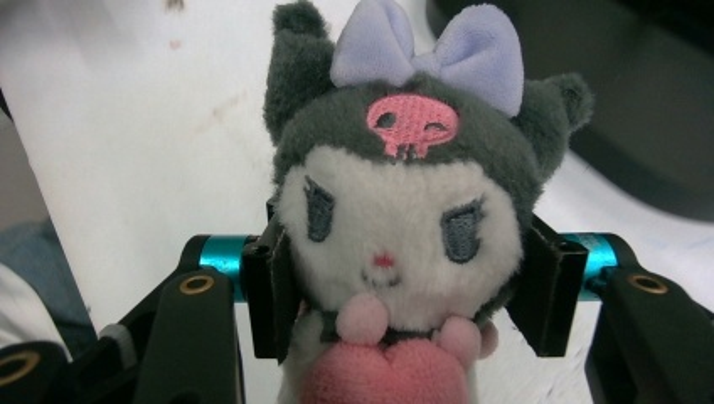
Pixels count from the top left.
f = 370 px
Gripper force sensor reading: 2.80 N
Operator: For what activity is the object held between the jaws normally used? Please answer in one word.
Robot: Play
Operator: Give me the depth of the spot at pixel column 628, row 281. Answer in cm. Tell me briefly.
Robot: 6.6 cm.
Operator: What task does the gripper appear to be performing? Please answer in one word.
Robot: Grasping
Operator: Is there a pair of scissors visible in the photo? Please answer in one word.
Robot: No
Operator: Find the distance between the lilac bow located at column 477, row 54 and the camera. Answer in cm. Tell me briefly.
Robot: Around 6.8 cm.
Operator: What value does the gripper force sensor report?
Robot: The gripper force sensor reports 2.80 N.
